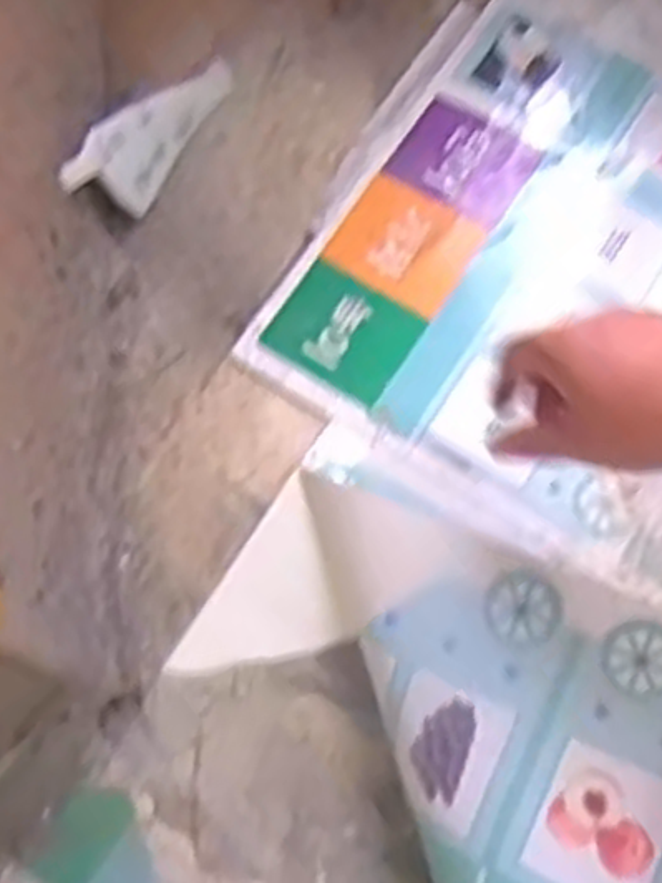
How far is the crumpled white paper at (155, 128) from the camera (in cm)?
70.8
